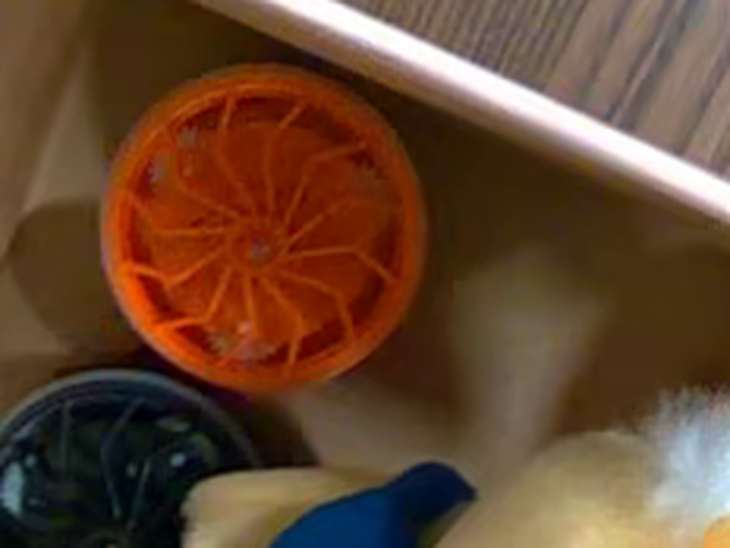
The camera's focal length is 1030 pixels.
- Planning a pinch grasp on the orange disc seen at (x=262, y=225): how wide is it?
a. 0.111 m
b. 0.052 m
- b
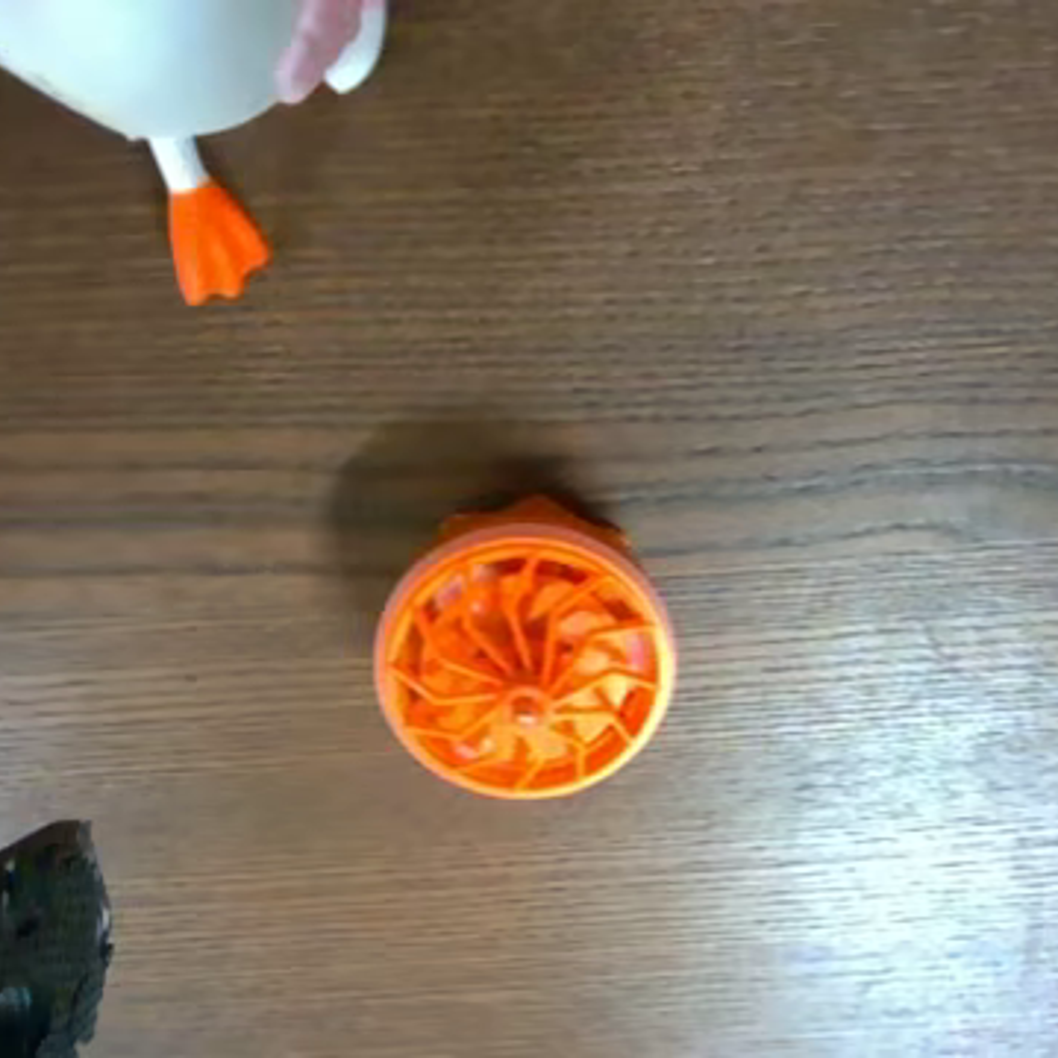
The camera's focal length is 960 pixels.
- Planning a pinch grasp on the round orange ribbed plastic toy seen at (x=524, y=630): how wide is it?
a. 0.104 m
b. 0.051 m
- b
